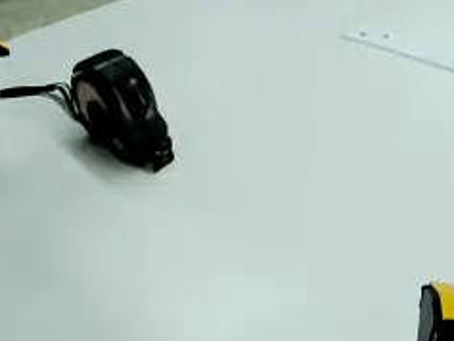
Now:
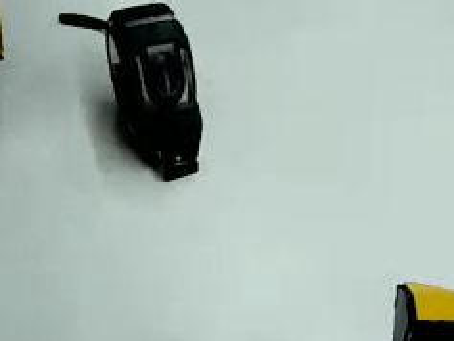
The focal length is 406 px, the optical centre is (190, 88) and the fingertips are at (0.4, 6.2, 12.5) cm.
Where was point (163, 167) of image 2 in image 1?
[151, 163]
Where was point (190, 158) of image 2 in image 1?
[167, 149]
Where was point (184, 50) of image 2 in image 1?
[142, 75]
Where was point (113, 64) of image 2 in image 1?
[87, 104]
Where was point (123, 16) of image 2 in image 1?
[90, 63]
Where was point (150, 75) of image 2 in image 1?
[128, 98]
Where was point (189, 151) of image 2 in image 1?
[165, 145]
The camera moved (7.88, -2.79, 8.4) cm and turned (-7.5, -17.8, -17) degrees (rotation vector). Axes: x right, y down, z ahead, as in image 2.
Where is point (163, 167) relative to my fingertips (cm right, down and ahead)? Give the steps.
In image 1: (151, 163)
Lens distortion: small
Without the rotation = (151, 163) rotated by (7.5, 17.8, 17) degrees = (264, 114)
Shift in x = 264 − 163 = 101 px
Pixels from centre = 264 − 190 = 74 px
Depth = (focal length × move right − pixels from centre × move ahead) / shift = (406 × 7.88 − 74 × 8.4) / 101 = (3199.28 − 621.6) / 101 = 2577.68 / 101 = 25.5 cm
Right of the camera = (x − centre x) × depth / focal length = (163 − 190) × 25.5 / 406 = -1.7 cm
Down from the camera = (y − centre y) × depth / focal length = (167 − 88) × 25.5 / 406 = 5.0 cm
From the fingertips = (right, down, depth) − fingertips = (-1.7, 5.0, 25.5) − (0.4, 6.2, 12.5) = (-2.1, -1.2, 13.0) cm
Between the fingers? no
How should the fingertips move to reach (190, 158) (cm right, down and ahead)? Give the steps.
In image 1: (167, 149)
Lens distortion: small
Without the rotation = (167, 149) rotated by (7.5, 17.8, 17) degrees = (284, 106)
Shift in x = 284 − 190 = 94 px
Pixels from centre = 284 − 190 = 94 px
Depth = (focal length × move right − pixels from centre × move ahead) / shift = (406 × 7.88 − 94 × 8.4) / 94 = (3199.28 − 789.6) / 94 = 2409.68 / 94 = 25.6 cm
Right of the camera = (x − centre x) × depth / focal length = (190 − 190) × 25.6 / 406 = 0.0 cm
Down from the camera = (y − centre y) × depth / focal length = (158 − 88) × 25.6 / 406 = 4.4 cm
From the fingertips = (right, down, depth) − fingertips = (0.0, 4.4, 25.6) − (0.4, 6.2, 12.5) = (-0.4, -1.8, 13.1) cm
Between the fingers? no
